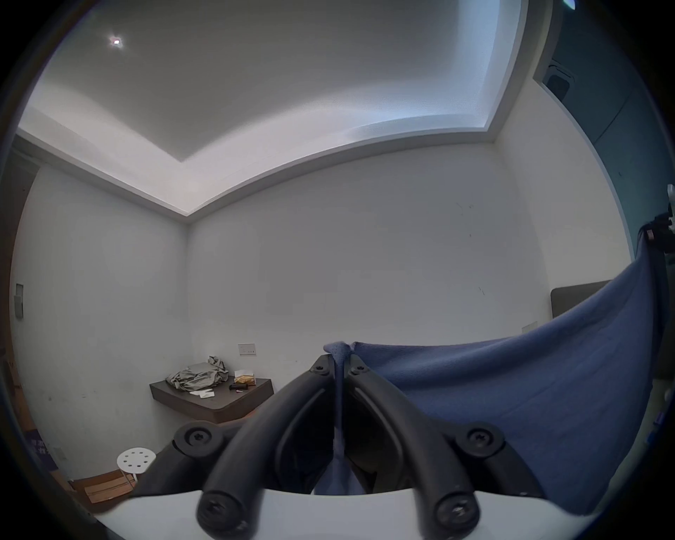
Tell me the distance from the camera to point <423, 222>. Use meters. Leave out the unit.
Answer:
1.28
Tell me the distance from the camera to point <380, 264>. Use meters. Leave out the unit.
Answer:
1.30
Tell me the distance from the camera to point <256, 181>. Use meters. Leave out the unit.
Answer:
1.51
Tell me the distance from the camera to point <180, 171>. Use meters. Leave out the unit.
Answer:
1.39
